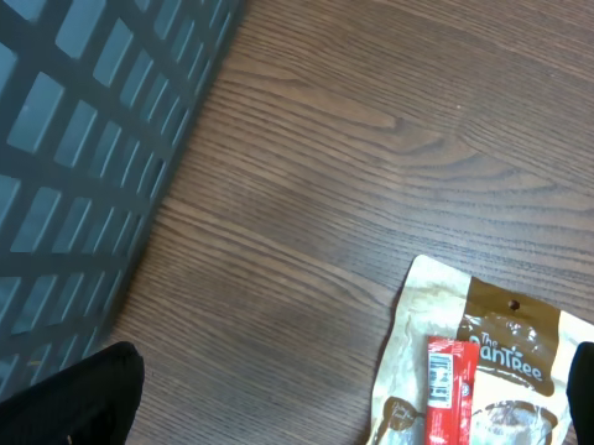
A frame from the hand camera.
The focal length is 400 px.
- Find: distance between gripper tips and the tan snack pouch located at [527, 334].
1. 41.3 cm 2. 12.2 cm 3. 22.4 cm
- 3
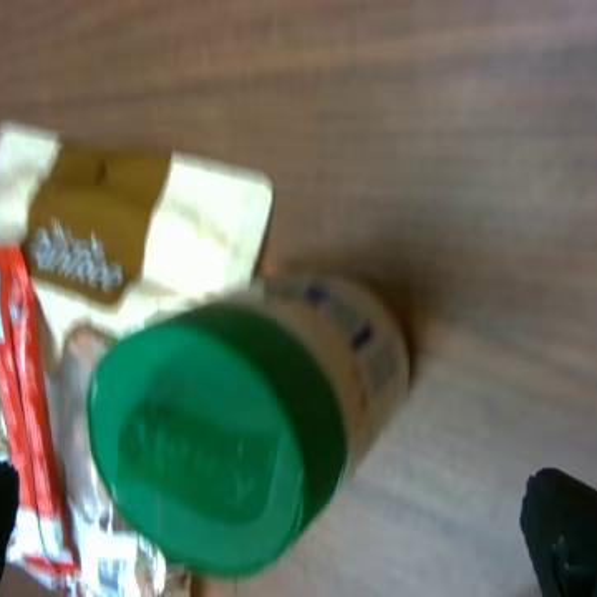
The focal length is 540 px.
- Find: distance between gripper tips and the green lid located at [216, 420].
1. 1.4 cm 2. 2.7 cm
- 2
